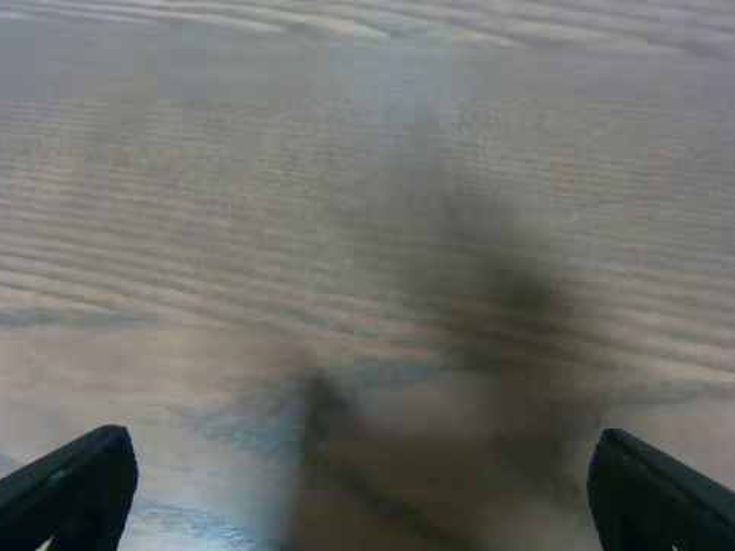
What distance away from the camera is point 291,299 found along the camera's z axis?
0.690 ft

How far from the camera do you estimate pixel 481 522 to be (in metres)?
0.171

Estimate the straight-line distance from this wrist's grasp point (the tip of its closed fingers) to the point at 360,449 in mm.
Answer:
93

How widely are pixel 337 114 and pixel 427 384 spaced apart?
14.5 centimetres

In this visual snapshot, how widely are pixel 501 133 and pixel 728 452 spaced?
16.3 cm

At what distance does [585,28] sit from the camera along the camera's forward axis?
278 mm

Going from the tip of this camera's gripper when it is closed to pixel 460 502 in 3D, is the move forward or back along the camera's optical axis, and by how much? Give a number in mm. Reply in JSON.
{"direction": "forward", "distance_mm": 79}

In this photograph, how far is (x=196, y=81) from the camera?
0.881 feet

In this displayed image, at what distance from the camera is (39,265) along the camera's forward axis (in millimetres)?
221

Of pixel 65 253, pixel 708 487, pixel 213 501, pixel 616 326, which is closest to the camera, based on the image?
pixel 708 487

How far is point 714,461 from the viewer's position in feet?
0.583

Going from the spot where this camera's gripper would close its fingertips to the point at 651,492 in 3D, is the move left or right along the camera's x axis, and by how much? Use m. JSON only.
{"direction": "right", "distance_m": 0.046}

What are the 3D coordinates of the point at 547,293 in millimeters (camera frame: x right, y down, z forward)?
(75, 7, 208)

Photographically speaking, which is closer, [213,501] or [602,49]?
[213,501]

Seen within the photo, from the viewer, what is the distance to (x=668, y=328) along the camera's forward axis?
20.0 centimetres

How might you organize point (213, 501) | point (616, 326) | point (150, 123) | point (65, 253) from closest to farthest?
point (213, 501) < point (616, 326) < point (65, 253) < point (150, 123)

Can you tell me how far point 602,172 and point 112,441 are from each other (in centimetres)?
22.8

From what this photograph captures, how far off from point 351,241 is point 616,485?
15.3 centimetres

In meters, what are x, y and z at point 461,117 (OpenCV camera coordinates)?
(0.047, -0.080, 0.252)

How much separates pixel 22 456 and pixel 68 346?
44 millimetres

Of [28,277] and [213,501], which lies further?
[28,277]

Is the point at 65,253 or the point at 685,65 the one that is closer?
the point at 65,253

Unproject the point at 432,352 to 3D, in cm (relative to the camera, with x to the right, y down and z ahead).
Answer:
(2.6, 3.1, 19.8)

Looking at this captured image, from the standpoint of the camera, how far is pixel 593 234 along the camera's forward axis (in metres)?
0.220

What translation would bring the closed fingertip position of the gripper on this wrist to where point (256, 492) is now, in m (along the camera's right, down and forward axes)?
(-0.037, 0.044, 0.082)

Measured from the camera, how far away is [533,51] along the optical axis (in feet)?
0.890
